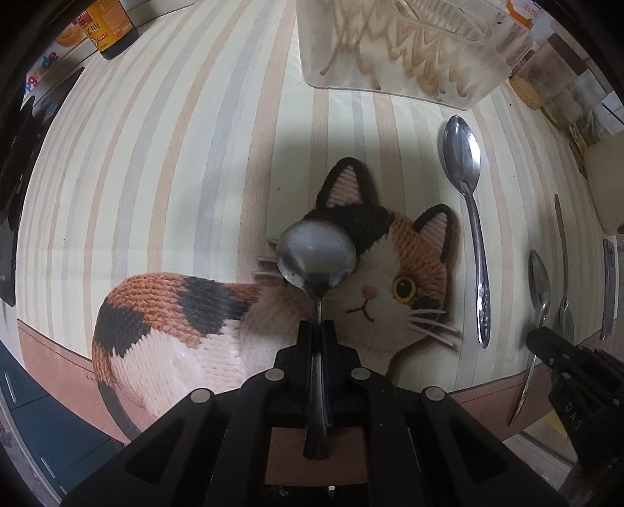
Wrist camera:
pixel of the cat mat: column 390, row 273
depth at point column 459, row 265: 13 cm
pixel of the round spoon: column 316, row 259
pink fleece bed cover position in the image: not visible
